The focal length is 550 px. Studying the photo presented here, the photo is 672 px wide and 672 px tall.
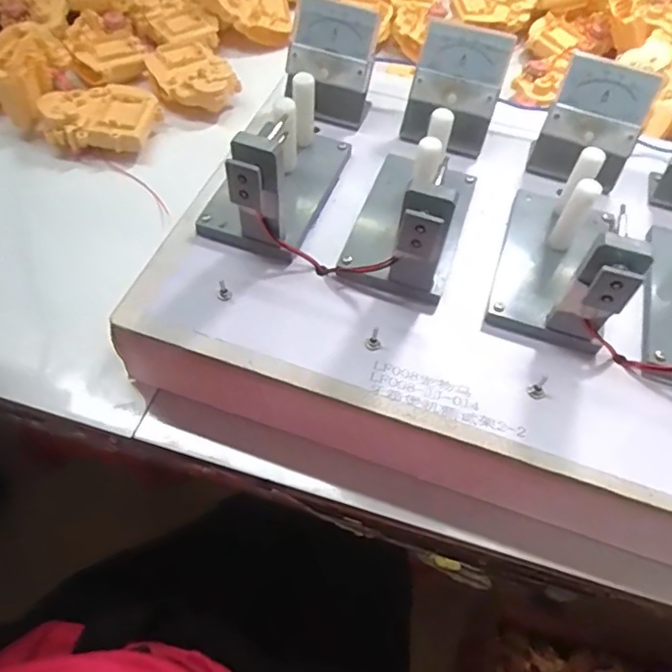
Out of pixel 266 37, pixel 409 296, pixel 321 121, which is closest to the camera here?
pixel 409 296

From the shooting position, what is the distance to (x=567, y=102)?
388 mm

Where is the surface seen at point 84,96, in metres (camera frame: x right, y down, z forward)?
(-0.223, -0.213, 0.491)

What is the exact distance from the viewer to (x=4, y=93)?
0.48 m

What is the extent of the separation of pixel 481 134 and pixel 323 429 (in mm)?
249

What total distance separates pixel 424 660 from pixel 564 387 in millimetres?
771

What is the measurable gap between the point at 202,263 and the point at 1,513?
990 mm

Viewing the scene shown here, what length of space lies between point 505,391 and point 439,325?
5.5 centimetres

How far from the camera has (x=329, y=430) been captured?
341 mm

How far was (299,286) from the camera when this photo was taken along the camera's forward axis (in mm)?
350

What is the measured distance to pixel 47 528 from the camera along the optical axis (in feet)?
3.61

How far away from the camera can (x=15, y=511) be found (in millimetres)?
1082

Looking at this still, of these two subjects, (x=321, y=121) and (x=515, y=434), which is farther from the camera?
(x=321, y=121)

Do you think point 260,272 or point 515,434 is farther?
point 260,272

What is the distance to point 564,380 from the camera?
32.3 centimetres

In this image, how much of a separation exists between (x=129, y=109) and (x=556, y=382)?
425 millimetres

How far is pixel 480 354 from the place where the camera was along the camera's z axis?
1.086 feet

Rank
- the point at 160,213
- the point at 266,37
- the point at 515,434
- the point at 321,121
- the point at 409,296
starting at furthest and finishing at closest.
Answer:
the point at 266,37, the point at 160,213, the point at 321,121, the point at 409,296, the point at 515,434

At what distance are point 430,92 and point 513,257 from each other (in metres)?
0.14

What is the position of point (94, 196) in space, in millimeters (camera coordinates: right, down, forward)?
(-207, -120, 475)

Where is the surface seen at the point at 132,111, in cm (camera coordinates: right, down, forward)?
(-18.2, -20.0, 49.2)

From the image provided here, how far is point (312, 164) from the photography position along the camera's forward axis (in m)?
0.40

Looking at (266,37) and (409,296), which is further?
(266,37)
